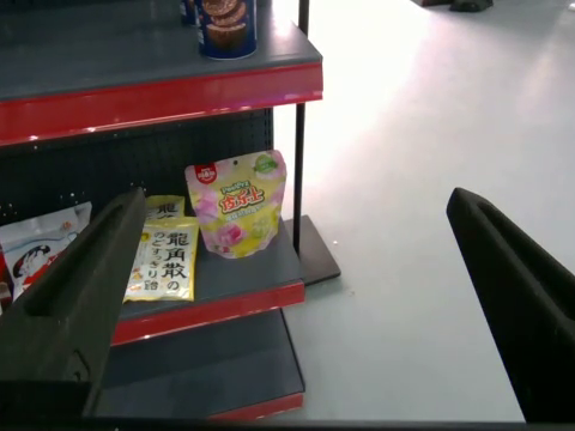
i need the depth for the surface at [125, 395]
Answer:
989 mm
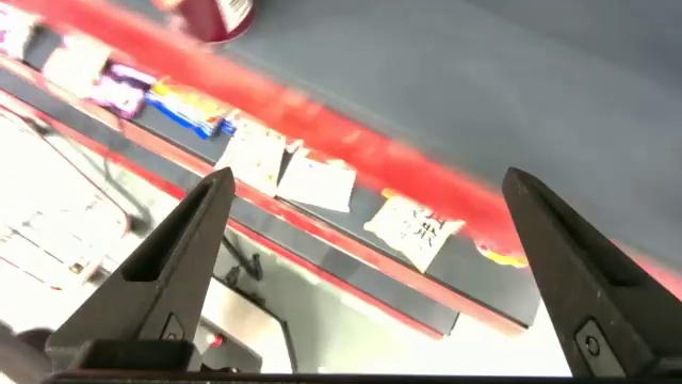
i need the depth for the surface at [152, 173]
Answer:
1118 mm
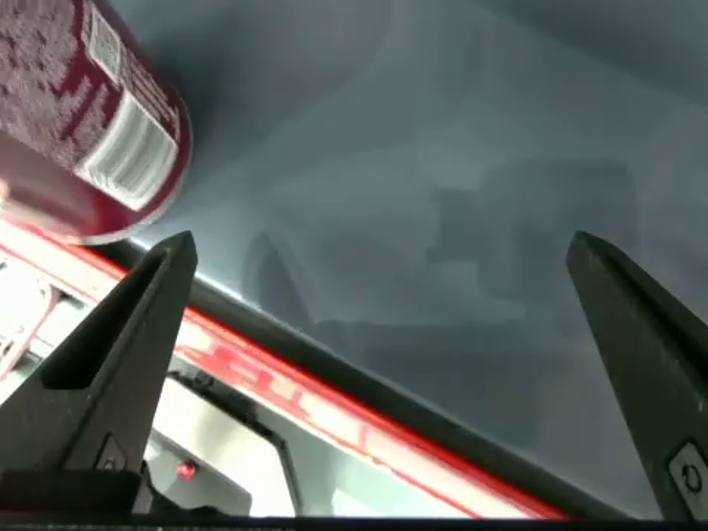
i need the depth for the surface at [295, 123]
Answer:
174 mm
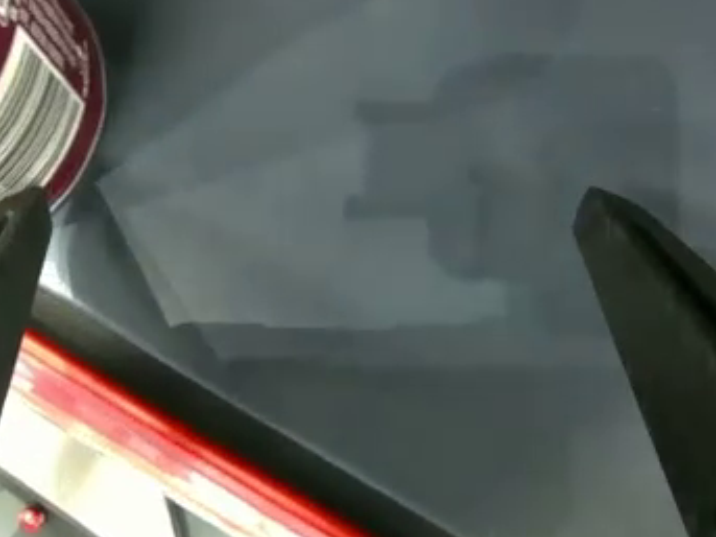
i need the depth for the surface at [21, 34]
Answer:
99 mm
